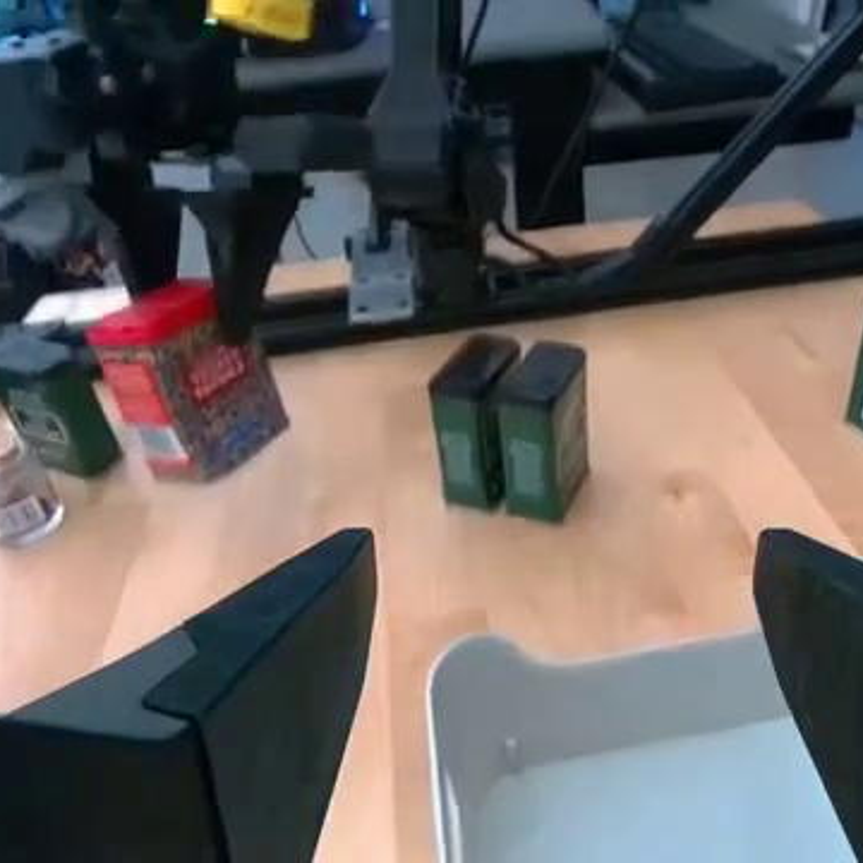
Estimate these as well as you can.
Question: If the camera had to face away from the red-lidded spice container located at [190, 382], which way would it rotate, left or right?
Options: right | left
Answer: right

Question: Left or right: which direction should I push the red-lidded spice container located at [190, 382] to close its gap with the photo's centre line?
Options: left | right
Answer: right

